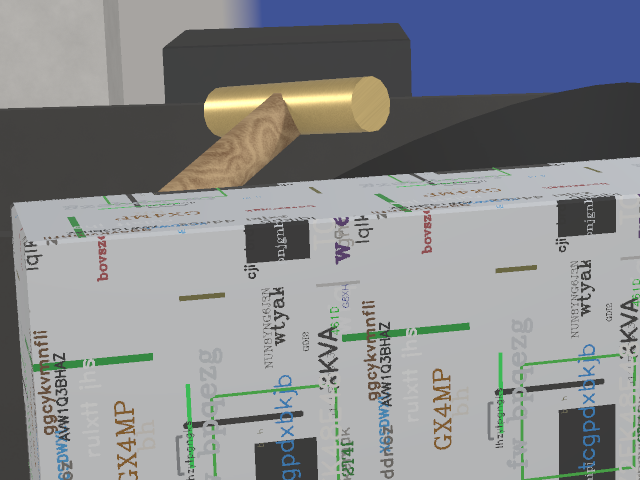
Prompt: Check whether the distance from the camera to the point at 275,449 is below 0.25m. (yes/no)
Response: no

Prompt: Tell me the distance from the viewpoint to the point at 248,471.
Response: 0.362m

Prompt: What's the 3D distance the point at 202,89 to the point at 275,449?
Response: 3.444m

